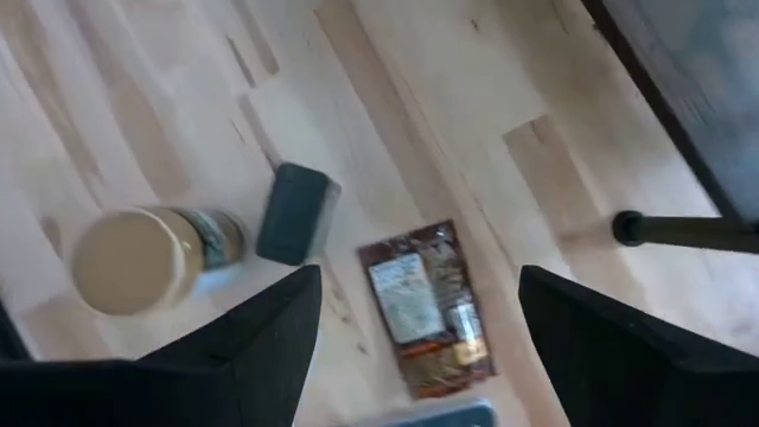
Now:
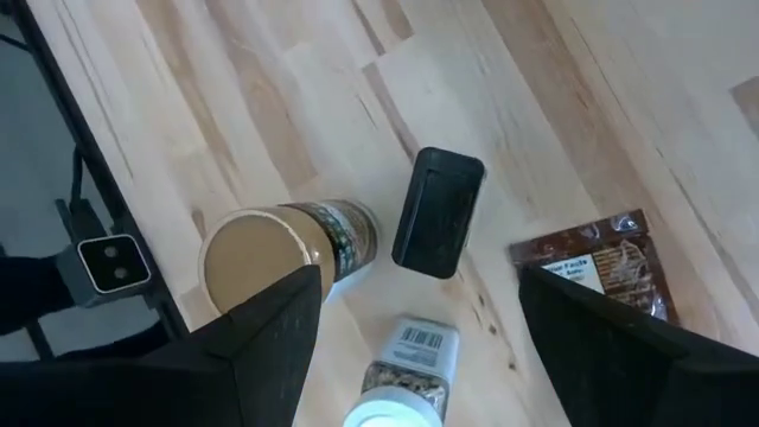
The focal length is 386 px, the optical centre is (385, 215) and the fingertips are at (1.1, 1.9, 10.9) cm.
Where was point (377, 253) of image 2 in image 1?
[245, 253]
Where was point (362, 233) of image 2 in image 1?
[229, 235]
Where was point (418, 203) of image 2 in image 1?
[279, 207]
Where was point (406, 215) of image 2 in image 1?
[268, 217]
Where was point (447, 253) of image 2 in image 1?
[301, 247]
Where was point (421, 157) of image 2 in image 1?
[282, 170]
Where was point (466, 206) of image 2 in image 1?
[316, 210]
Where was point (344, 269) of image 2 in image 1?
[212, 263]
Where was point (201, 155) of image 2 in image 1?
[57, 162]
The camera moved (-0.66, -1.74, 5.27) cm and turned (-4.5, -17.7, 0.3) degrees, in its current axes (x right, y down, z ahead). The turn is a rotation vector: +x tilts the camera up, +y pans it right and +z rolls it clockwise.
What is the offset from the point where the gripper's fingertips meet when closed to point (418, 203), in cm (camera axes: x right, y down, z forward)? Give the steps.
Same point in image 1: (279, 207)
Lens distortion: small
Without the rotation = (279, 207) rotated by (4.5, 17.7, -0.3) degrees = (401, 177)
Disparity in y = 177 - 203 = -26 px
Pixels from centre = 177 - 215 = -38 px
Depth = (focal length * move down - pixels from centre * move ahead) / disparity = (386 * (-1.74) - (-38) * 5.27) / (-26) = (-671.64 - (-200.26)) / (-26) = -471.38 / (-26) = 18.1 cm
Right of the camera = (x - centre x) * depth / focal length = (418 - 385) * 18.1 / 386 = 1.5 cm
Down from the camera = (y - centre y) * depth / focal length = (203 - 215) * 18.1 / 386 = -0.6 cm
From the fingertips = (right, down, depth) - fingertips = (1.5, -0.6, 18.1) - (1.1, 1.9, 10.9) = (0.4, -2.5, 7.2) cm
Between the fingers? no
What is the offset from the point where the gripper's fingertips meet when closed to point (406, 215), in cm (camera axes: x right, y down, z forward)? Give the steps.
Same point in image 1: (268, 217)
Lens distortion: small
Without the rotation = (268, 217) rotated by (4.5, 17.7, -0.3) degrees = (390, 187)
Disparity in y = 187 - 215 = -28 px
Pixels from centre = 187 - 215 = -28 px
Depth = (focal length * move down - pixels from centre * move ahead) / disparity = (386 * (-1.74) - (-28) * 5.27) / (-28) = (-671.64 - (-147.56)) / (-28) = -524.08 / (-28) = 18.7 cm
Right of the camera = (x - centre x) * depth / focal length = (406 - 385) * 18.7 / 386 = 1.0 cm
Down from the camera = (y - centre y) * depth / focal length = (215 - 215) * 18.7 / 386 = 0.0 cm
From the fingertips = (right, down, depth) - fingertips = (1.0, 0.0, 18.7) - (1.1, 1.9, 10.9) = (-0.1, -1.9, 7.8) cm
Between the fingers? no
